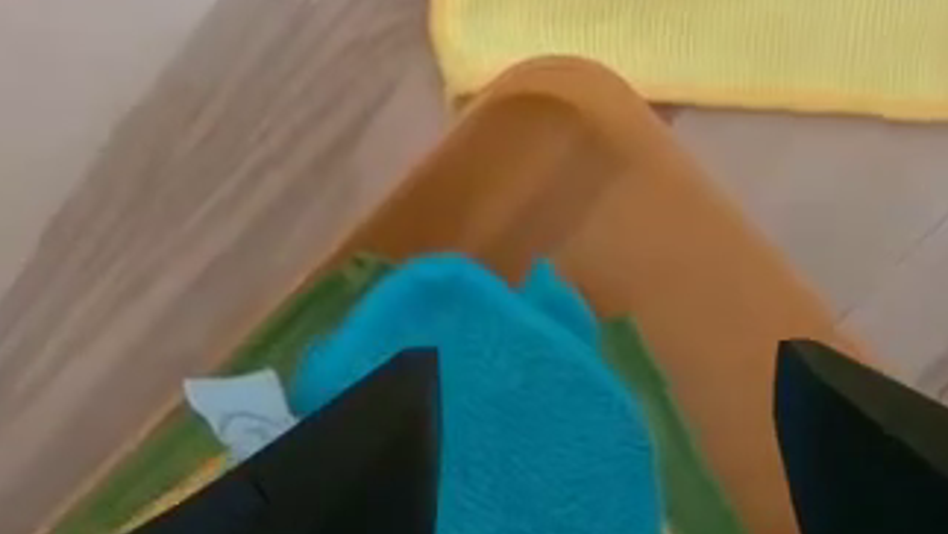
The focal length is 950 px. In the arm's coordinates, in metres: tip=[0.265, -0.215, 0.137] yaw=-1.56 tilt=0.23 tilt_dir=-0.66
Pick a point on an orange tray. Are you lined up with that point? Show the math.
Orange tray: at (579, 165)
Spot straight below the gripper: (481, 204)
Error right in the picture ≈ 0.025 m
Error up in the picture ≈ 0.010 m
Picture right, in the arm's axes = (cos(yaw), sin(yaw)) = (cos(-1.56), sin(-1.56)) = (0.011, -1.000)
Picture up, in the arm's axes = (-sin(yaw), cos(yaw)) = (1.000, 0.011)
Move = error right × picture right + error up × picture up = 0.025 × (0.011, -1.000) + 0.010 × (1.000, 0.011) = (0.010, -0.025) m
Target = tip + move = (0.265, -0.215) + (0.010, -0.025) = (0.275, -0.240) m
Distance to move = √(0.010² + (-0.025)²) = 0.027 m
Lined up (within 0.02 m)? 0.027 ≥ 0.02, so no
